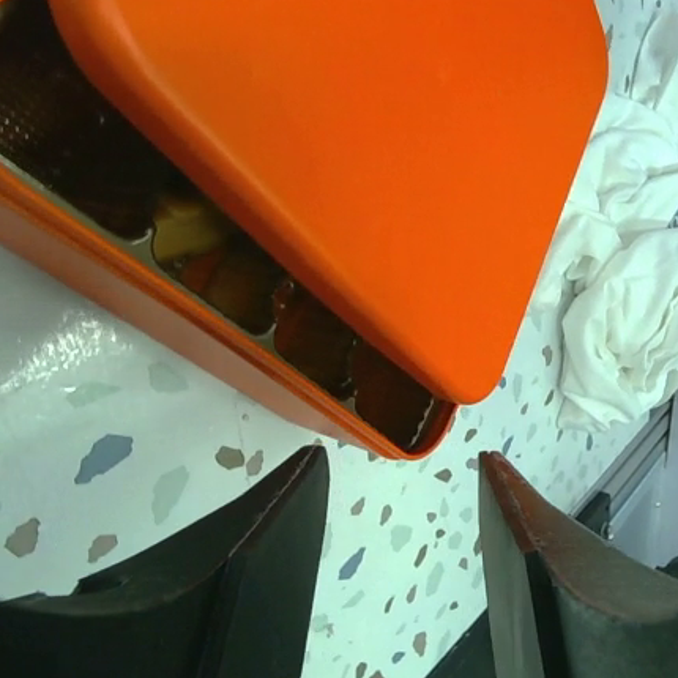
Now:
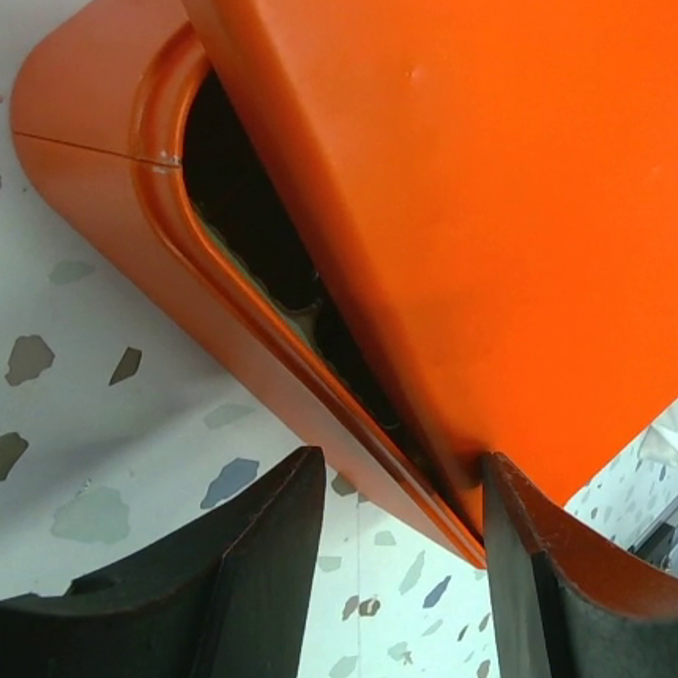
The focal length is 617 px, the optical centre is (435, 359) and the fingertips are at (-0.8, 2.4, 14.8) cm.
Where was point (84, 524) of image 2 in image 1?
out of view
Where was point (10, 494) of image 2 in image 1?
out of view
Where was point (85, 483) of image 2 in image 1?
out of view
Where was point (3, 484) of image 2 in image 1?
out of view
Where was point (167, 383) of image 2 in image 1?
[22, 364]
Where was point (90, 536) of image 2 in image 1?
out of view
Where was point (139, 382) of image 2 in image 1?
out of view
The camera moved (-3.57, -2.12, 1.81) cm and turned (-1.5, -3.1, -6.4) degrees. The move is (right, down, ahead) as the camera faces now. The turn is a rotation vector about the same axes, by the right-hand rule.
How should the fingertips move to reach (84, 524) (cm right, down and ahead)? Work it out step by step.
Match in image 1: out of view, so can't triangulate
Depth by eye ≈ 14.8 cm
Right of the camera = (x - centre x) · depth / focal length = (84 - 435) · 14.8 / 617 = -8.4 cm
Down from the camera = (y - centre y) · depth / focal length = (524 - 359) · 14.8 / 617 = 4.0 cm
Offset = (right, down, depth) - fingertips = (-8.4, 4.0, 14.8) - (-0.8, 2.4, 14.8) = (-7.6, 1.6, 0.0) cm
Between the fingers? no
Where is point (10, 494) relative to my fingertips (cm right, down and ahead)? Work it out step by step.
Match in image 1: out of view, so can't triangulate
Depth by eye ≈ 13.3 cm
Right of the camera = (x - centre x) · depth / focal length = (10 - 435) · 13.3 / 617 = -9.2 cm
Down from the camera = (y - centre y) · depth / focal length = (494 - 359) · 13.3 / 617 = 2.9 cm
Offset = (right, down, depth) - fingertips = (-9.2, 2.9, 13.3) - (-0.8, 2.4, 14.8) = (-8.4, 0.5, -1.5) cm
Between the fingers? no
